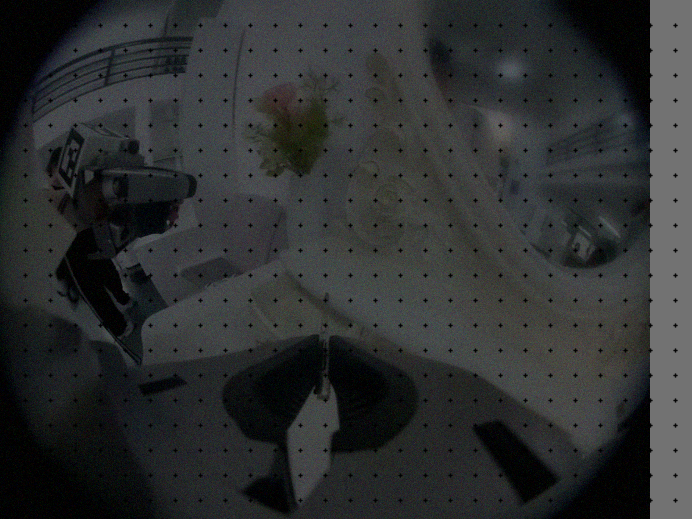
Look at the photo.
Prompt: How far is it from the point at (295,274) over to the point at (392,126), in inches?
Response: Around 9.7 in.

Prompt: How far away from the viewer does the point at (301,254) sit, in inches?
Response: Around 9.8 in.

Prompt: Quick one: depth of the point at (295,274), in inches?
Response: Around 8.3 in.

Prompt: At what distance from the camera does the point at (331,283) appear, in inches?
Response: Around 7.7 in.

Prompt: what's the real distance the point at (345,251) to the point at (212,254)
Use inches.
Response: Around 31.1 in.

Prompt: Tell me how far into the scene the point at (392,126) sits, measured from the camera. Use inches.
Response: Around 6.1 in.

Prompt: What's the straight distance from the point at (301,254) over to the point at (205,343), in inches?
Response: Around 8.4 in.

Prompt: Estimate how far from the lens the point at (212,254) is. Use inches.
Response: Around 28.1 in.

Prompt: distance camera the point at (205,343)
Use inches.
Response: Around 7.4 in.

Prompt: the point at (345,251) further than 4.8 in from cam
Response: Yes.

